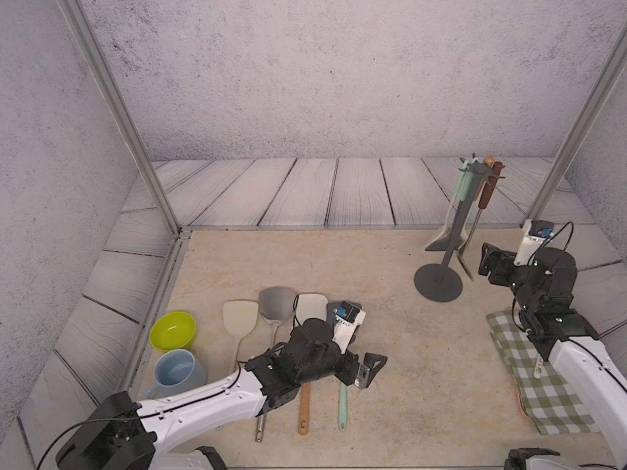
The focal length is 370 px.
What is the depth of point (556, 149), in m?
1.052
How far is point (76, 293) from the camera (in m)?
0.793
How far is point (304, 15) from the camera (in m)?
0.808
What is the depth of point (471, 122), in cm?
99.8
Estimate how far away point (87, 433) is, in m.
0.442
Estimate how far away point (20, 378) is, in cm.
65.1
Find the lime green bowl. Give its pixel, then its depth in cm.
(173, 330), 97.8 cm
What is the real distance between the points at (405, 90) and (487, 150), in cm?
31.4
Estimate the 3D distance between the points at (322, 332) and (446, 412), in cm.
42.6
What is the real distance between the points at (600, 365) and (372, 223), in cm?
83.6
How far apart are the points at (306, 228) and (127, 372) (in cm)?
66.1
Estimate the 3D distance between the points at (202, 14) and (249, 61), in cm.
12.9
